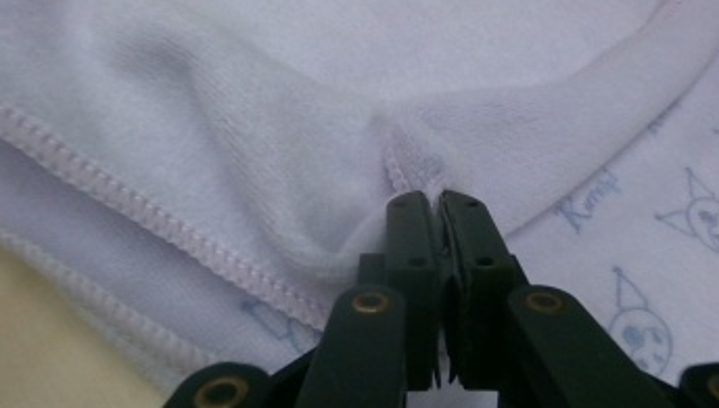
Checking the point at [243, 371] against the towel at [258, 97], the farther from the camera turns out to be the towel at [258, 97].
In this image, the point at [425, 63] is behind the point at [82, 137] by roughly 0.06 m.
The estimated depth of the point at [322, 239] from the camera is 0.11 m.
The estimated distance from the towel at [258, 97] to the point at [655, 358] is 0.14 m.
The image puts the point at [389, 116] at a depth of 0.15 m.
Measured point to point, the point at [425, 63] and the point at [243, 371] are 0.14 m apart.
The distance from the camera to the point at [655, 358] comes out to 0.13 m.
